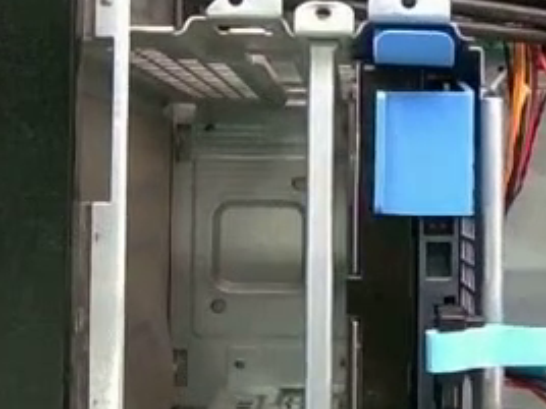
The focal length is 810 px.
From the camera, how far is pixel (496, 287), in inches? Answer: 6.9
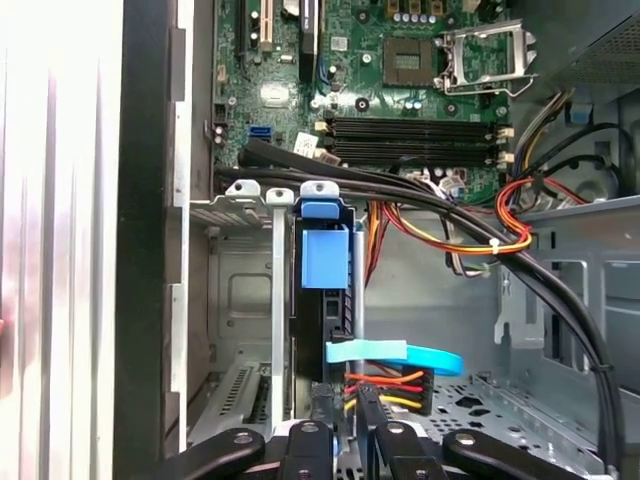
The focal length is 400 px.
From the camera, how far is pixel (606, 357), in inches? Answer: 8.2
